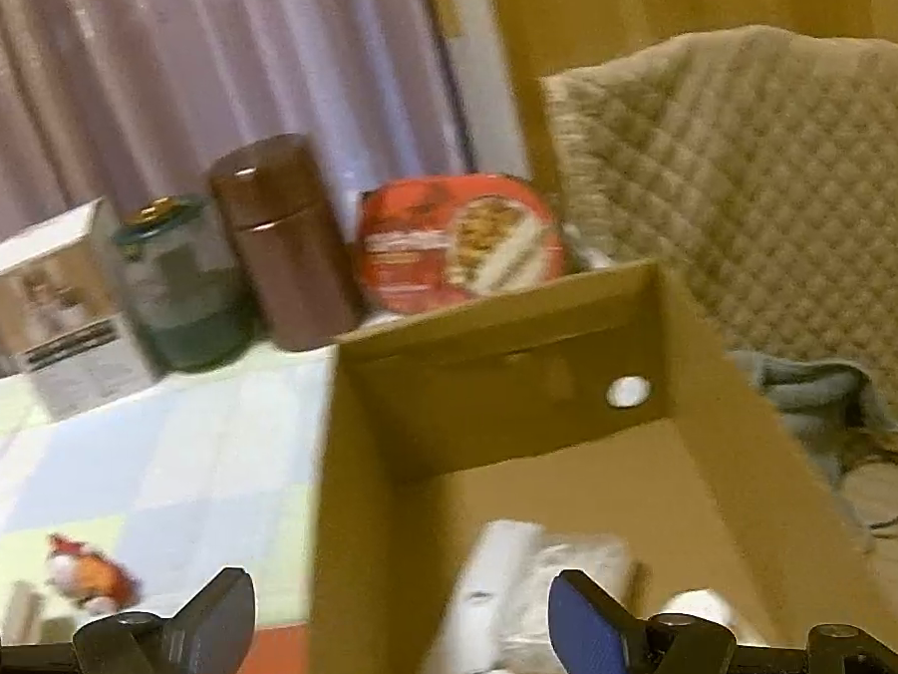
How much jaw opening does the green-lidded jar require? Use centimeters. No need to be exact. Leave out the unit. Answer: 11
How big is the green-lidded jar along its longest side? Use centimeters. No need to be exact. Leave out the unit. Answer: 18
